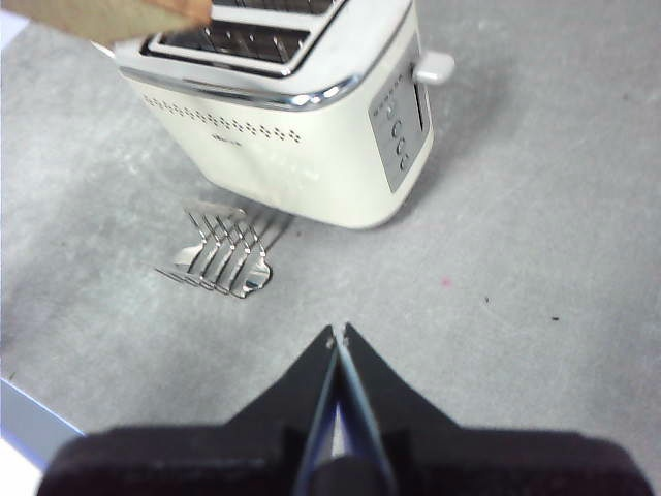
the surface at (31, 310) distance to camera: 0.521 metres
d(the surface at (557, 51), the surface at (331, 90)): 0.335 metres
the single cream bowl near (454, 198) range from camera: single cream bowl not found
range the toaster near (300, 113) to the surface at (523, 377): 0.256 metres
